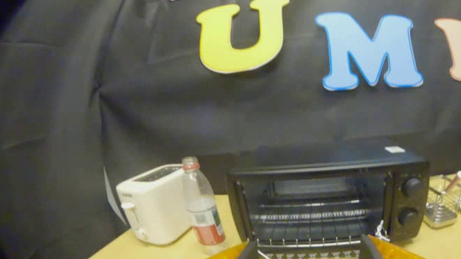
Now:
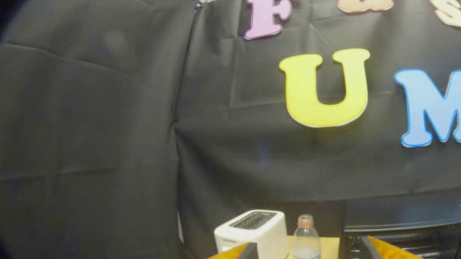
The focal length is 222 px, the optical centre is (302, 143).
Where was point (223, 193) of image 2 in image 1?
[143, 153]
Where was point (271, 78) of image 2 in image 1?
[188, 31]
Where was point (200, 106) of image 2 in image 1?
[123, 69]
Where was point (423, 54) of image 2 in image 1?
[351, 1]
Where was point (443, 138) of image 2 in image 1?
[371, 81]
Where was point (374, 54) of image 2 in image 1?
[296, 1]
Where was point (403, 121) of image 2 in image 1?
[325, 63]
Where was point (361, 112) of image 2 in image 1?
[275, 54]
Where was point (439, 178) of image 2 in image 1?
[368, 126]
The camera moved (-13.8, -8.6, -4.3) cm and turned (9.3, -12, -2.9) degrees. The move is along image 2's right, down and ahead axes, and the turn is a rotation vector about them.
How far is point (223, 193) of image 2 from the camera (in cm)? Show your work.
Match in image 1: (143, 153)
Lens distortion: too large to triangulate
Depth by eye: about 85.5 cm
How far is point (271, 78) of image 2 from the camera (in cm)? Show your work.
Match in image 1: (188, 31)
Lens distortion: too large to triangulate
Depth by eye: about 87.2 cm
